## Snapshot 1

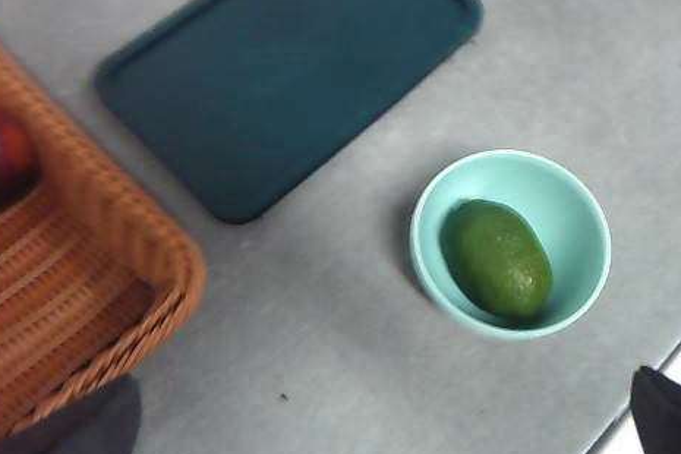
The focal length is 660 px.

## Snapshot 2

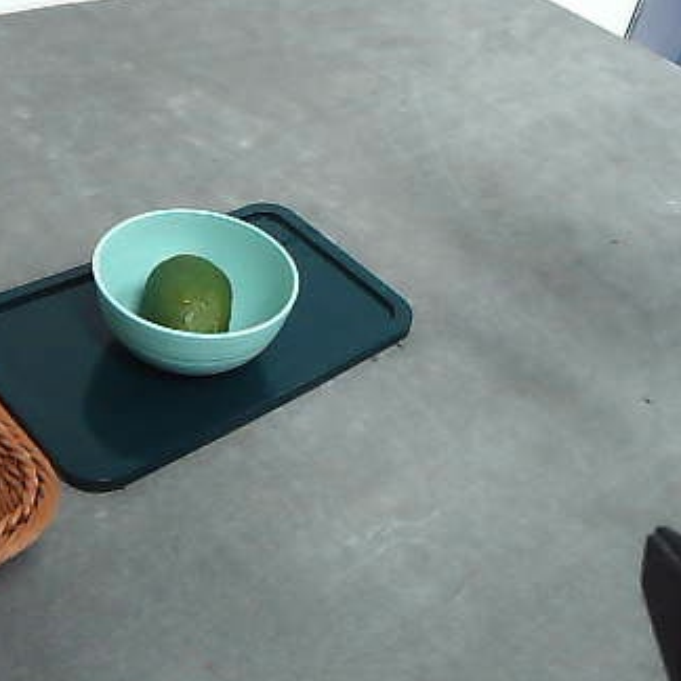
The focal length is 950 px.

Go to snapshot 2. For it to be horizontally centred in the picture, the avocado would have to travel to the right.
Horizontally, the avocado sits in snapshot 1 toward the right.
